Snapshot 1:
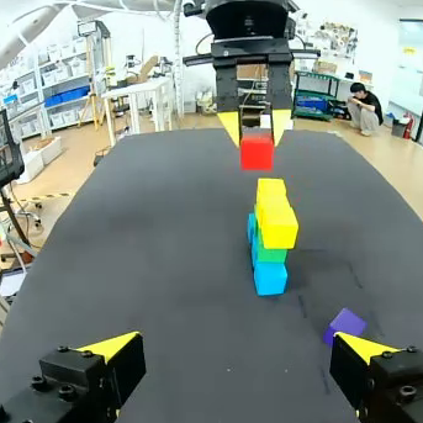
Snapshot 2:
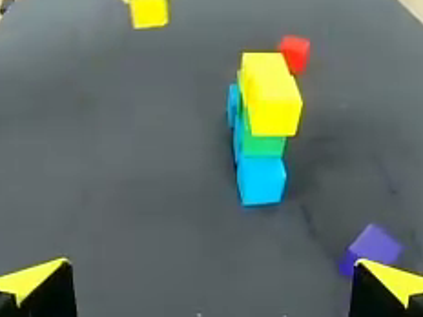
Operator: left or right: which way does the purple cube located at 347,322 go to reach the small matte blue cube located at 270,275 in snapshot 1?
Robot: left
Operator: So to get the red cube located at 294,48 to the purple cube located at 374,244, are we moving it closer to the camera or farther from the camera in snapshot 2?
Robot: closer
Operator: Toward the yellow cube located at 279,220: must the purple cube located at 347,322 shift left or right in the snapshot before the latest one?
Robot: left
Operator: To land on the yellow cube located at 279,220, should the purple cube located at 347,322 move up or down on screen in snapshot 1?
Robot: up
